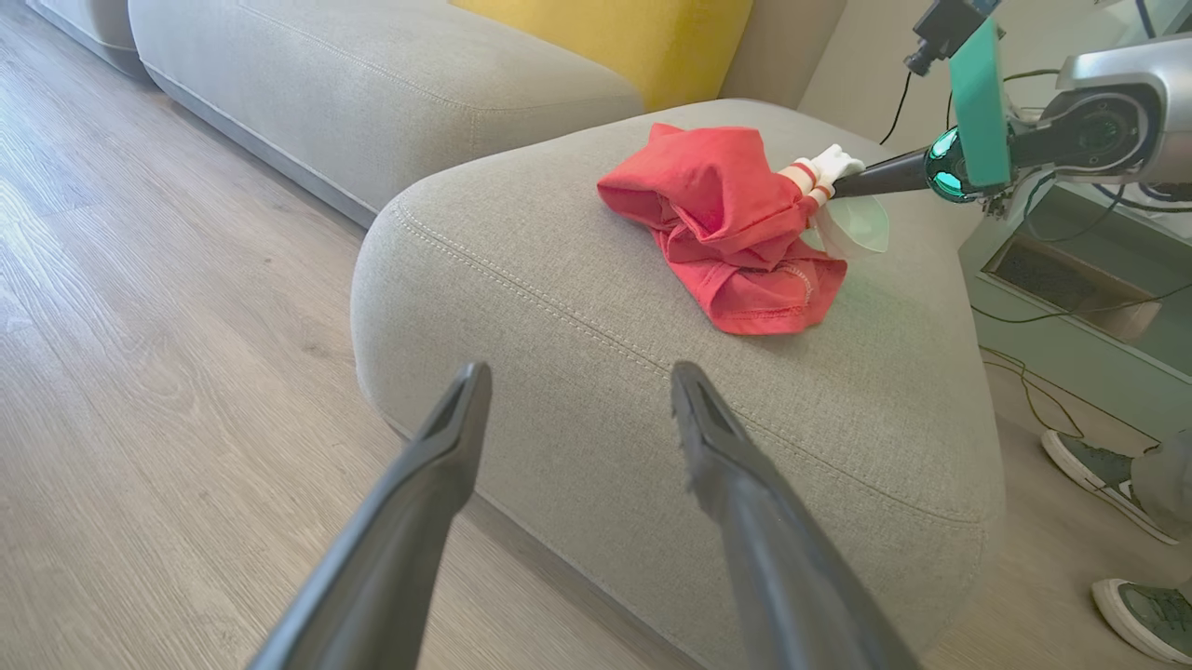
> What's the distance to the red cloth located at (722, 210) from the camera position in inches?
11.3
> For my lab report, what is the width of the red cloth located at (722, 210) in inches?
3.8
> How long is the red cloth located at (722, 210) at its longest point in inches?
7.3
